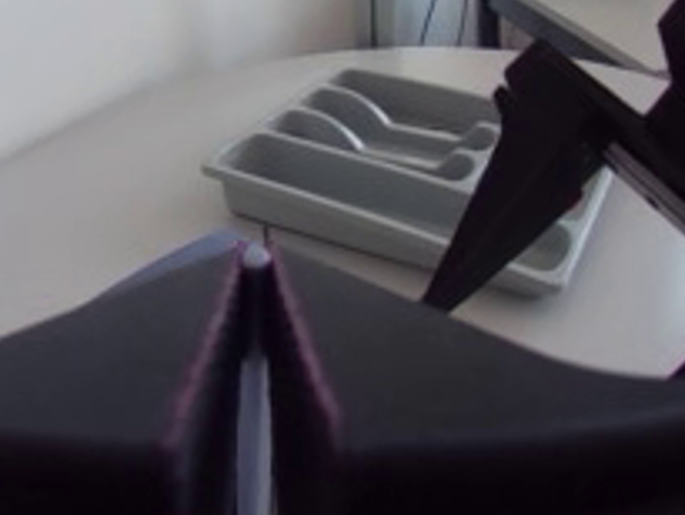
am i right that point (81,205) is further from camera than point (489,242)

yep

Which one is deeper in the image, point (131,359) or point (225,162)?

point (225,162)

How far from the camera would you say point (178,195) is, in cm? Number only.

78.3

How far is point (131,359) to point (489,242), in cm? Number only.

19.3

